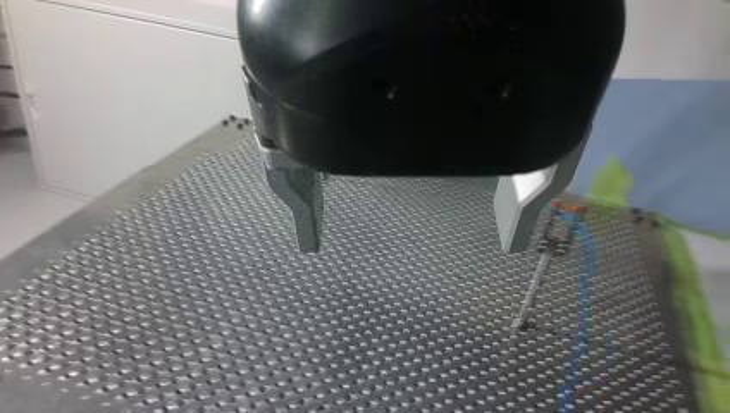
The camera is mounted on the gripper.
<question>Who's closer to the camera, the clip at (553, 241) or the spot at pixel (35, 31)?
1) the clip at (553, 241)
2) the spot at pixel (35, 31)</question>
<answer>1</answer>
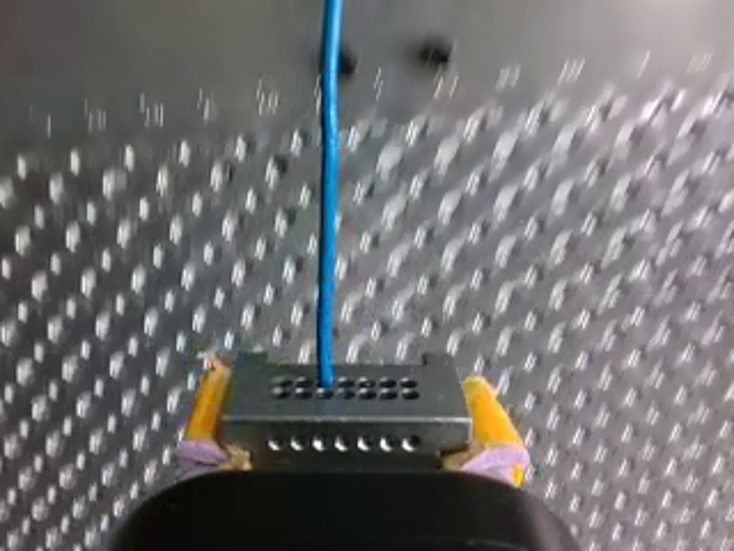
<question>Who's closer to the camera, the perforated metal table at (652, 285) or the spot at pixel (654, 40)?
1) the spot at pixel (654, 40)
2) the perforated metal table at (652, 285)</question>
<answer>1</answer>
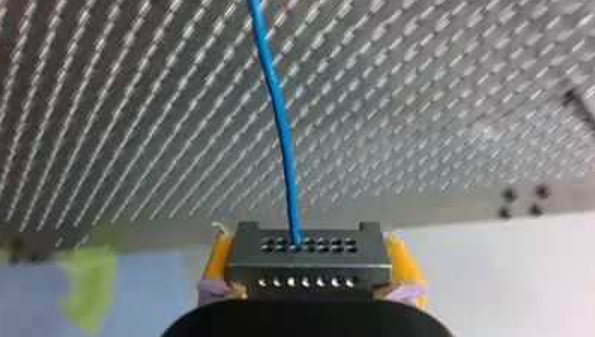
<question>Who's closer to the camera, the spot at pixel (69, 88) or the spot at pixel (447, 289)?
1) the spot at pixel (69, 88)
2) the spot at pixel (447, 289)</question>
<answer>1</answer>
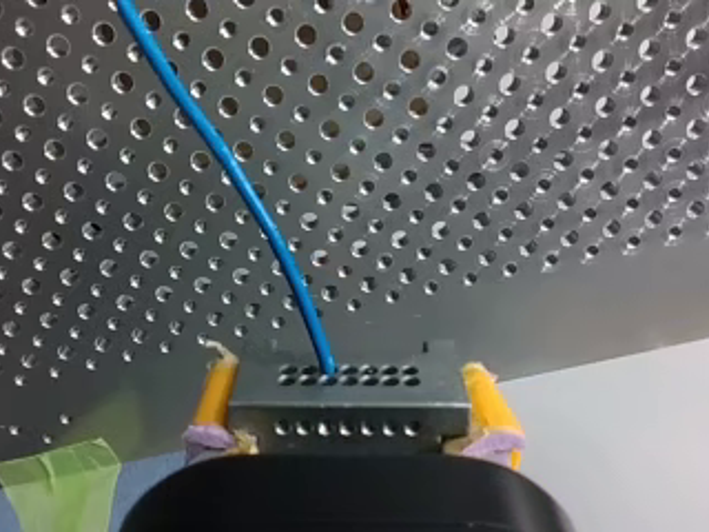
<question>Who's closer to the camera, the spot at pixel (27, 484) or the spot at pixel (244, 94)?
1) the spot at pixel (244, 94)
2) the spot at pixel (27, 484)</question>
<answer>1</answer>
